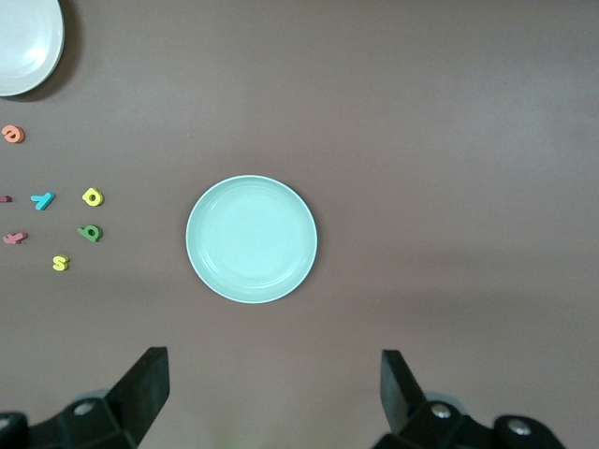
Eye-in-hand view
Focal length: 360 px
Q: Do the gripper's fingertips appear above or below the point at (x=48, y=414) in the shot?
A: The gripper's fingertips appear above the point at (x=48, y=414) in the shot.
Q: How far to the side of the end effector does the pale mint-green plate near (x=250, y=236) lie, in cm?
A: Looks like 6.6 cm to the left.
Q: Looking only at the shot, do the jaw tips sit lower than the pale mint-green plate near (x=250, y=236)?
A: Yes.
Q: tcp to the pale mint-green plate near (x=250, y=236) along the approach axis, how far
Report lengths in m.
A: Around 0.405 m forward.
